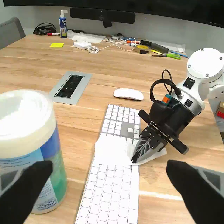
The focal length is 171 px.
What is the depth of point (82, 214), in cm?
30.9
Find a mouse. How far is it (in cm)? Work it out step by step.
Location: (128, 93)
Edges: (113, 91), (143, 96)
Size in the image = sqrt((143 - 113)^2 + (96 - 91)^2) = 30 px
Physical size: about 11.4 cm
Depth = focal length * physical size / size in the image = 171 * 11.4 / 30 = 65.0 cm
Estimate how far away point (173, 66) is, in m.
0.920
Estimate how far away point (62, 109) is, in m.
0.559
